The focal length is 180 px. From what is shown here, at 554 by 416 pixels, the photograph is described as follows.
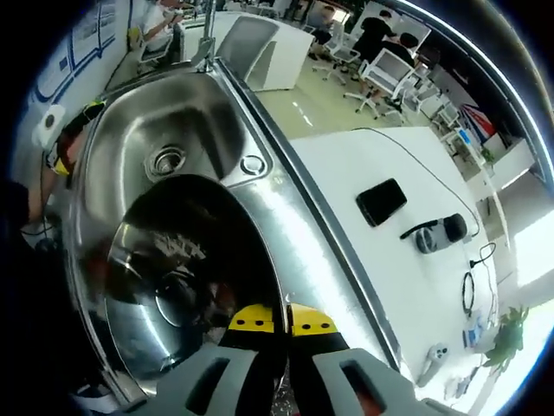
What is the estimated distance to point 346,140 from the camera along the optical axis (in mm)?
428

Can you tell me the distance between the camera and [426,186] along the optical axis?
18.91 inches

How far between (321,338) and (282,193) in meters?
0.22

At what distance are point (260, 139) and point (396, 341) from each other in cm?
41.4

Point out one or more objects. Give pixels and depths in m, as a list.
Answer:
- dark phone (381, 201): 0.368 m
- sink (147, 129): 0.388 m
- white desk (363, 173): 0.396 m
- bowl (183, 277): 0.150 m

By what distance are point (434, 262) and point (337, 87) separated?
2.72m

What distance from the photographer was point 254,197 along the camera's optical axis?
9.79 inches

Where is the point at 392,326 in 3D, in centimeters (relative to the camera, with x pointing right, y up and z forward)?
(21.2, -22.5, 27.2)

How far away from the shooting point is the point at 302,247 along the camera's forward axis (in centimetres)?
24.0

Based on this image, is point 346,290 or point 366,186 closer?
point 346,290

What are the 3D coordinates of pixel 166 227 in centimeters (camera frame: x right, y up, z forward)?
(-10.9, -1.2, 14.1)

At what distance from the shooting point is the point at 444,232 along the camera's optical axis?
29.6cm

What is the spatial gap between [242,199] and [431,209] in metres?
0.55

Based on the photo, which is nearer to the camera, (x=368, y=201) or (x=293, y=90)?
(x=368, y=201)

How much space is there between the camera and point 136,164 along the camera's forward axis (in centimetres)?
35.3

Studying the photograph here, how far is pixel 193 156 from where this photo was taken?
0.42m

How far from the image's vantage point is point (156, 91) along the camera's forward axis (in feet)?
1.13

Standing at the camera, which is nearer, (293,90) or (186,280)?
(186,280)
